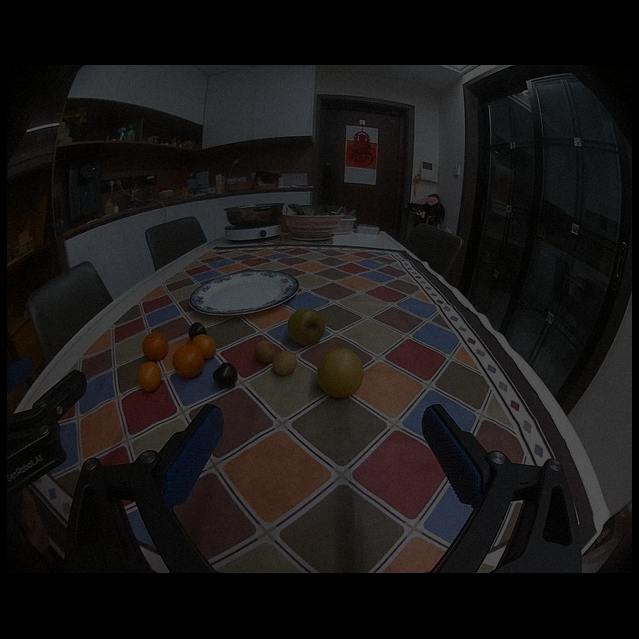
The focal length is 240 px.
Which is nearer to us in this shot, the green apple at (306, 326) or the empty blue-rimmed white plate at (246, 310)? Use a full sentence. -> Measured from the camera, the closer of the green apple at (306, 326) and the empty blue-rimmed white plate at (246, 310) is the green apple.
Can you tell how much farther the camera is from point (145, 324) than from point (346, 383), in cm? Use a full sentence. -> Taking point (346, 383) as the reference, point (145, 324) is farther away by 13.0 centimetres.
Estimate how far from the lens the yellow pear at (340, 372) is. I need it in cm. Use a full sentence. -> The camera is separated from the yellow pear at (340, 372) by 22.6 centimetres.
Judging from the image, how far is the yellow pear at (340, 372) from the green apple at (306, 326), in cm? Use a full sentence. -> The real-world distance between the yellow pear at (340, 372) and the green apple at (306, 326) is approximately 9.3 centimetres.
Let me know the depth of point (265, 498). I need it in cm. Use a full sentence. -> The z-distance from the camera to point (265, 498) is 15.0 centimetres.
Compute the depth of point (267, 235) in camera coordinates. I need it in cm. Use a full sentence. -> Along the camera's viewing axis, point (267, 235) is 87.4 centimetres out.
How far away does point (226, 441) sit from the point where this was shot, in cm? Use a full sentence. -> Point (226, 441) has a depth from the camera of 19.1 centimetres.
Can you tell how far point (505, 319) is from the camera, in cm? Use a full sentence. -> The range from the camera to point (505, 319) is 124.1 centimetres.
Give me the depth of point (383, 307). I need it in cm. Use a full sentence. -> From the lens, point (383, 307) is about 42.4 centimetres away.
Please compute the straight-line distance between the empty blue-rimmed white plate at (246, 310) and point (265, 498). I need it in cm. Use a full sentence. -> The estimated distance from point (265, 498) to the empty blue-rimmed white plate at (246, 310) is 29.0 centimetres.
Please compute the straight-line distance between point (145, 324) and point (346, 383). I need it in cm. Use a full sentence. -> Measured in 3D, the distance from point (145, 324) to point (346, 383) is 37.9 centimetres.
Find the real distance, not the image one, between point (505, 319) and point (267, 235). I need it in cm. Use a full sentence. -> The distance separating point (505, 319) and point (267, 235) is roughly 147.5 centimetres.
